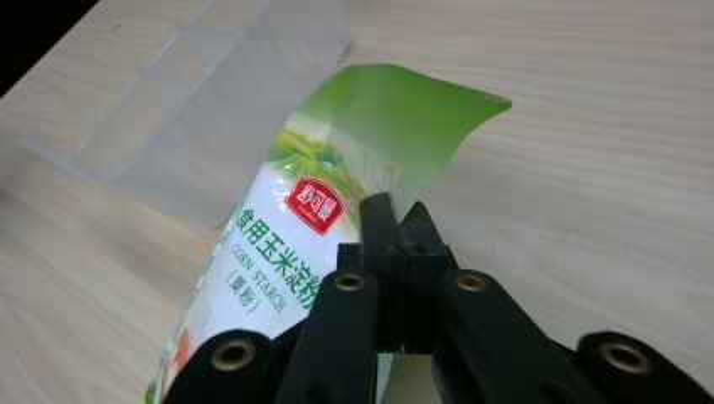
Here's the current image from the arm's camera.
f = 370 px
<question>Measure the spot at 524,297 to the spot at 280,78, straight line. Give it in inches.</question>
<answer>8.2 in</answer>
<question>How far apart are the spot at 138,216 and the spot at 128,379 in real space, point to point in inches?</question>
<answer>5.1 in</answer>
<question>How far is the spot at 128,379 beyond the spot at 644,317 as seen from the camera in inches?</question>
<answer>2.5 in</answer>
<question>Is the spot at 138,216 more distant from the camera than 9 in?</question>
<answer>yes</answer>
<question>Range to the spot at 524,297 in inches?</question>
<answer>7.4 in</answer>
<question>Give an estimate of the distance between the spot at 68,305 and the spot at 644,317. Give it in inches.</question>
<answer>14.8 in</answer>
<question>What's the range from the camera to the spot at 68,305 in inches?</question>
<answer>11.1 in</answer>
